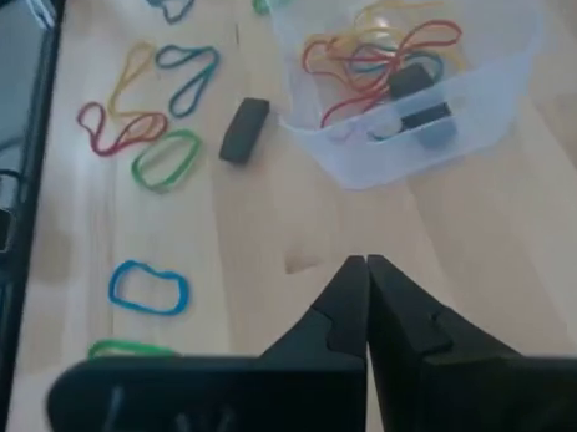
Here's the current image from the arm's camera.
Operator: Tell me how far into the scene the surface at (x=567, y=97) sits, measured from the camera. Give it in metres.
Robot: 0.243 metres.
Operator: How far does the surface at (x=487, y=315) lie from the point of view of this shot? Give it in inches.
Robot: 8.3 inches.
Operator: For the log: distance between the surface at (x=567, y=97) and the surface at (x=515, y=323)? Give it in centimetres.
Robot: 15.0 centimetres.
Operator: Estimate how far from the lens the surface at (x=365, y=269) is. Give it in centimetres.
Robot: 9.8 centimetres.
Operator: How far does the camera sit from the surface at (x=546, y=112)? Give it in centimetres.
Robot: 24.4 centimetres.
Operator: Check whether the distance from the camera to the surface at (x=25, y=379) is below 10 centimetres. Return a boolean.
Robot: False
